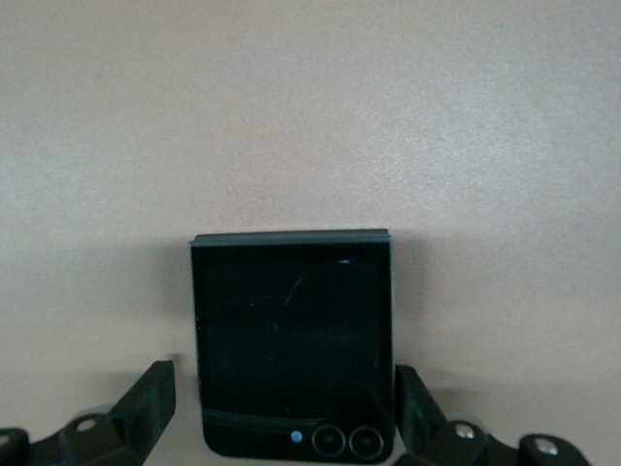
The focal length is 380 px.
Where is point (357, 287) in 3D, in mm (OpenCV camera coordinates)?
(15, 18, 127)

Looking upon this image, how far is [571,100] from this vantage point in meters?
0.131

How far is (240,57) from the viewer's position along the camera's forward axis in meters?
0.147

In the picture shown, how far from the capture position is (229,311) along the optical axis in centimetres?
13.4

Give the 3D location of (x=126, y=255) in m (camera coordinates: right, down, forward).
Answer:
(-0.079, 0.009, 0.158)

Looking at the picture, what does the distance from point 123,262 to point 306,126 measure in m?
0.095

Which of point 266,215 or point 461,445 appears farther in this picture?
point 266,215

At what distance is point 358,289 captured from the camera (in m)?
0.127

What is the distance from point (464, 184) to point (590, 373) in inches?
3.23

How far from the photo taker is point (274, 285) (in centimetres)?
13.1

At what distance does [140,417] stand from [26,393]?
89mm

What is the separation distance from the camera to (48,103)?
0.159 metres

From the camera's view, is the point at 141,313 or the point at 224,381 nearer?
the point at 224,381

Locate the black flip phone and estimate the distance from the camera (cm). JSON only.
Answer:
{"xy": [292, 340], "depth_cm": 13.2}

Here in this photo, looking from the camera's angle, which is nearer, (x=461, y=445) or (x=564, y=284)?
(x=461, y=445)

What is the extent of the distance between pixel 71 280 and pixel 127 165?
5.6 centimetres

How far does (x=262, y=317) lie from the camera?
0.435 ft

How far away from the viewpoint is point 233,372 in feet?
0.446
